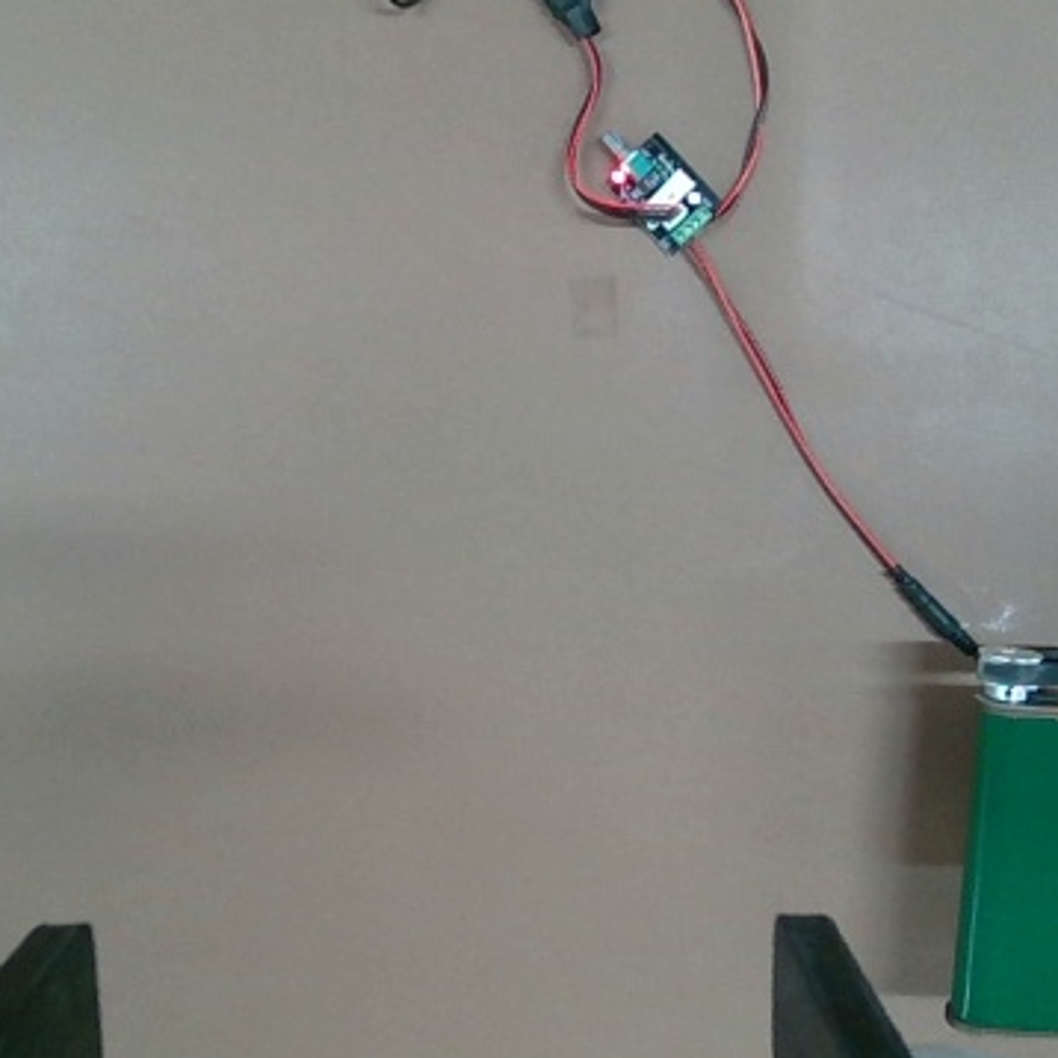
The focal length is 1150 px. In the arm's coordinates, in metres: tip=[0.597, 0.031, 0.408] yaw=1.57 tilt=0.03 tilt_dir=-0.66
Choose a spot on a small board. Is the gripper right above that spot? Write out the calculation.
Small board: pixel (654, 190)
Spot straight below the gripper: (512, 541)
Offset right in the picture ≈ 0.072 m
Offset up in the picture ≈ 0.170 m
Picture right, in the arm's axes = (cos(yaw), sin(yaw)) = (cos(1.57), sin(1.57)) = (0.001, 1.000)
Picture up, in the arm's axes = (-sin(yaw), cos(yaw)) = (-1.000, 0.001)
Move = offset right × picture right + offset up × picture up = 0.072 × (0.001, 1.000) + 0.170 × (-1.000, 0.001) = (-0.170, 0.072) m
New position = tip + move = (0.597, 0.031) + (-0.170, 0.072) = (0.427, 0.103) m
Distance to move = √((-0.170)² + 0.072²) = 0.185 m
Lined up (within 0.02 m)? 0.185 ≥ 0.02, so no
